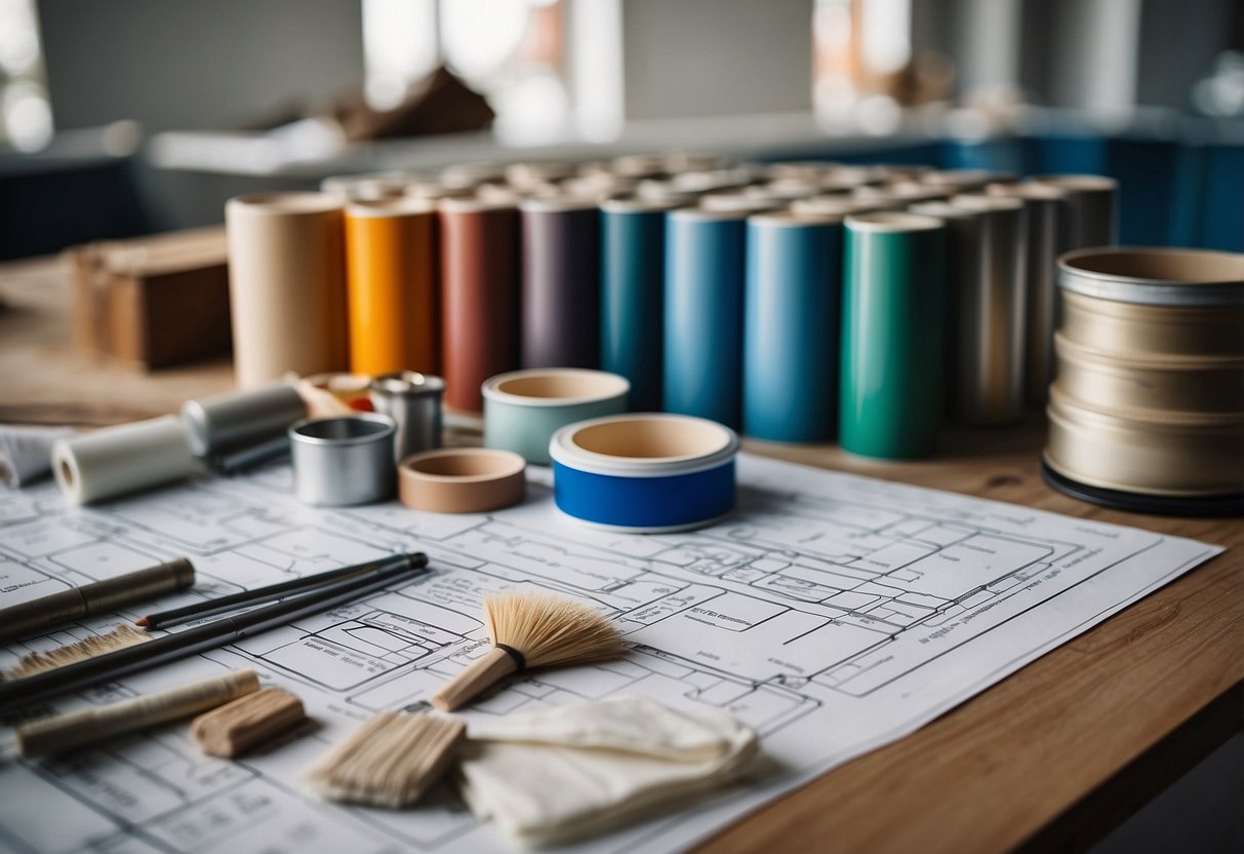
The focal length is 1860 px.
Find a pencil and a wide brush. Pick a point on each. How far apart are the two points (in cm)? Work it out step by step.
Pencil: at (256, 595), depth ~ 94.3 cm
Wide brush: at (531, 641), depth ~ 87.3 cm
Difference across the image ~ 14.4 cm
Depth difference = 94.3 - 87.3 = 7.0 cm
Total distance = sqrt(difference across the image**2 + depth difference**2) = sqrt(14.4**2 + 7.0**2) = 16.0 cm
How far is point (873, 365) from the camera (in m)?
1.14
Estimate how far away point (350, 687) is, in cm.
86.1
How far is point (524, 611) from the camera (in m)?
0.89
